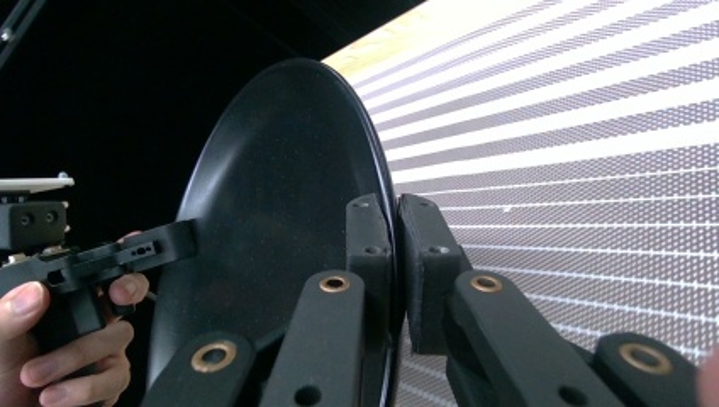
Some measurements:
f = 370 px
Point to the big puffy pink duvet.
not in the image
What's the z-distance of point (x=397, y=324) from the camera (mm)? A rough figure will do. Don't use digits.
eighty-four millimetres
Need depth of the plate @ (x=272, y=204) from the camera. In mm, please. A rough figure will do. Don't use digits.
two hundred two millimetres
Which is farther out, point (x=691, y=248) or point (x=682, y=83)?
point (x=682, y=83)
